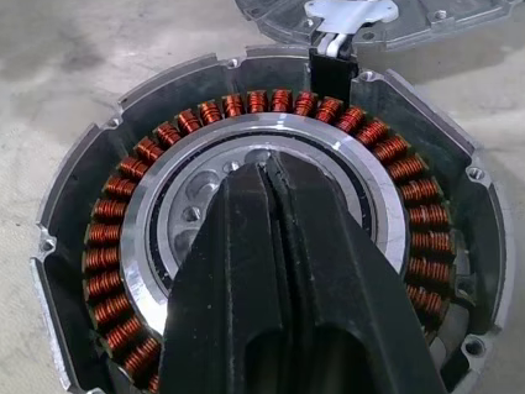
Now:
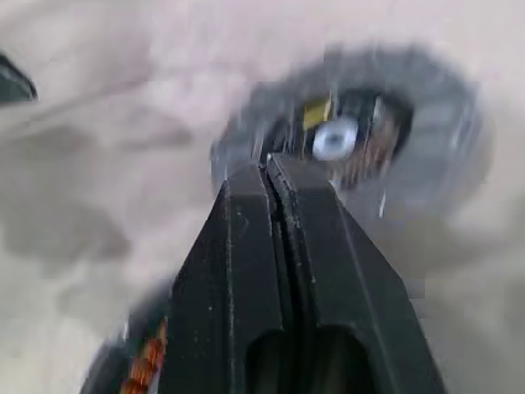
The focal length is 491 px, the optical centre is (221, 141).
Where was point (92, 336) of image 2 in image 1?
[68, 140]
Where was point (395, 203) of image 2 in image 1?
[462, 13]
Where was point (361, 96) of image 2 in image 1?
out of view
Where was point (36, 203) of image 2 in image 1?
[9, 6]
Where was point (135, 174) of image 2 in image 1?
out of view
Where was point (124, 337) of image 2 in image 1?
[116, 125]
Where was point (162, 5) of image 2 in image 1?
out of view
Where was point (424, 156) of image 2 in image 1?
out of view
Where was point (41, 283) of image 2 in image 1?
[10, 84]
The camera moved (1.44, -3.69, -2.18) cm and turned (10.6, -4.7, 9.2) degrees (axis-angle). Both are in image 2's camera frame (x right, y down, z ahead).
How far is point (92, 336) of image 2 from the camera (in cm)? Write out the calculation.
In image 1: (68, 140)
Lens distortion: small
Without the rotation = (68, 140) rotated by (-10.6, 4.7, -9.2) degrees = (117, 252)
Disparity in y = 252 - 336 = -84 px
Pixels from centre = 252 - 141 = 111 px
Depth = (focal length * move down - pixels from centre * move ahead) / disparity = (491 * (-3.69) - 111 * (-2.18)) / (-84) = (-1811.79 - (-241.98)) / (-84) = -1569.81 / (-84) = 18.7 cm
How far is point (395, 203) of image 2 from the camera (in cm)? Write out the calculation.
In image 1: (462, 13)
Lens distortion: small
Without the rotation = (462, 13) rotated by (-10.6, 4.7, -9.2) degrees = (487, 63)
Disparity in y = 63 - 203 = -140 px
Pixels from centre = 63 - 141 = -78 px
Depth = (focal length * move down - pixels from centre * move ahead) / disparity = (491 * (-3.69) - (-78) * (-2.18)) / (-140) = (-1811.79 - 170.04) / (-140) = -1981.83 / (-140) = 14.2 cm
